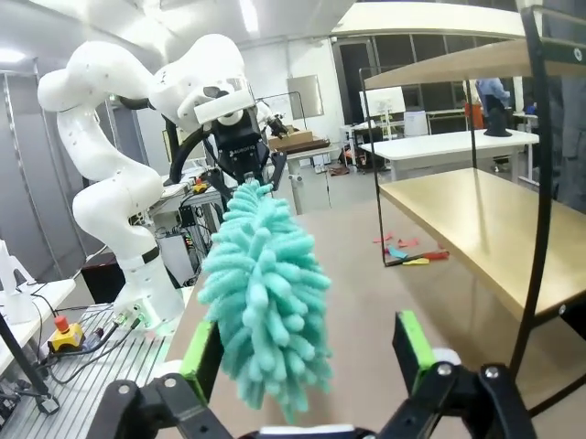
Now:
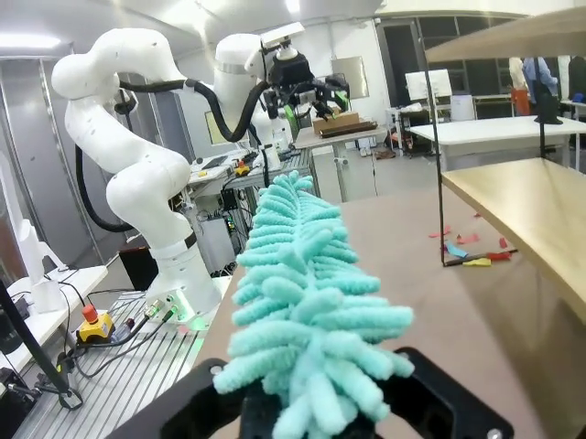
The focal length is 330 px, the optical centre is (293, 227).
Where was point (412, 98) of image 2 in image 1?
[366, 115]
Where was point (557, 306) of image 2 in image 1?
[492, 297]
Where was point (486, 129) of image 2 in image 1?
[435, 143]
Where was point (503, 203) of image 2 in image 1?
[429, 206]
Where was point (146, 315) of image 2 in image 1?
[116, 323]
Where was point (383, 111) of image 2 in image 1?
[337, 128]
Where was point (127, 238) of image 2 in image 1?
[87, 256]
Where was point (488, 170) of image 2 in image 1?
[422, 181]
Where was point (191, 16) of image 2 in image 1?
[152, 35]
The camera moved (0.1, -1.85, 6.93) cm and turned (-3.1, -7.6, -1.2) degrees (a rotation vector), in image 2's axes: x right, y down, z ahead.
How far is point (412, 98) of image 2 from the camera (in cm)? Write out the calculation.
In image 1: (366, 115)
Lens distortion: too large to triangulate
Depth by eye ≈ 483.2 cm
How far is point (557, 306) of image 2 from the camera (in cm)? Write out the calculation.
In image 1: (492, 297)
Lens distortion: too large to triangulate
Depth by eye ≈ 34.6 cm
